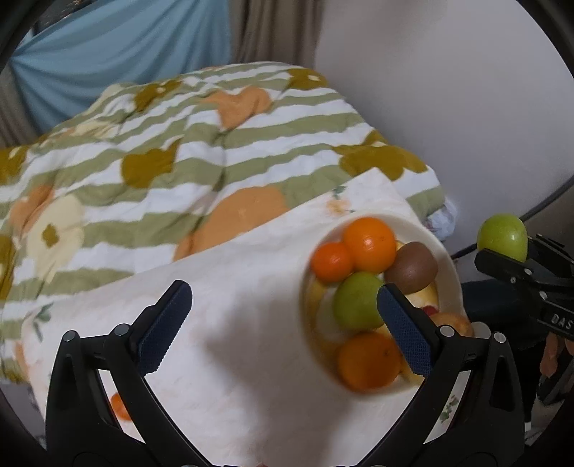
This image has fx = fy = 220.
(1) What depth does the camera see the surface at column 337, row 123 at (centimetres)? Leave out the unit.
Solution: 64.5
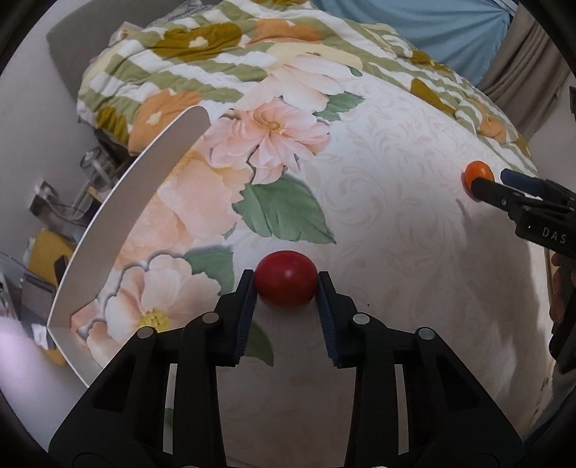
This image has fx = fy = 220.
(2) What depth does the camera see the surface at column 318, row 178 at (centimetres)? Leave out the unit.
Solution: 16.0
